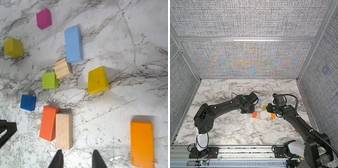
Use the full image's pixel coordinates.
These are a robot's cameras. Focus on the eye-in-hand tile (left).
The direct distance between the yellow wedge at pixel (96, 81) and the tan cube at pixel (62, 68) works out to 7.7 cm.
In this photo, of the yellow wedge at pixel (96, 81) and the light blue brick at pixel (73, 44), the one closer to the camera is the yellow wedge.
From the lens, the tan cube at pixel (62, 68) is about 22.6 cm away.
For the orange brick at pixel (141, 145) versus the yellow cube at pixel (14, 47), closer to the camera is the orange brick.
